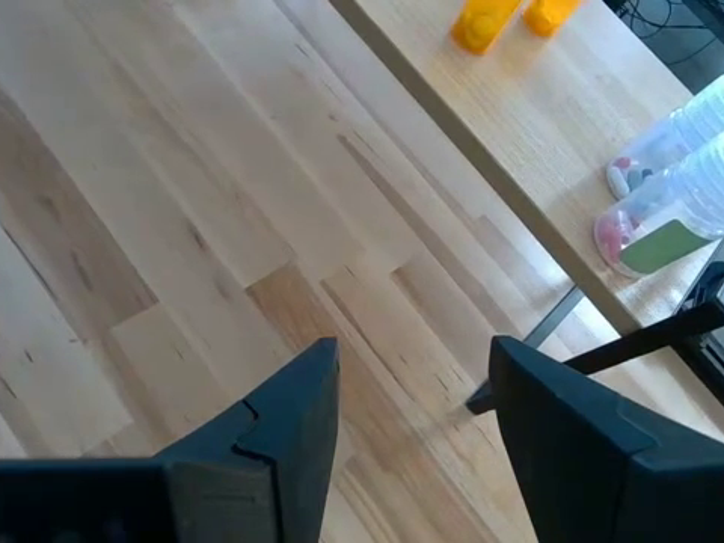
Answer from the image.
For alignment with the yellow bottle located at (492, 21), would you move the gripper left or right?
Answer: right
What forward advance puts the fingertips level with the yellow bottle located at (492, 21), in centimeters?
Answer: ~16.4 centimeters
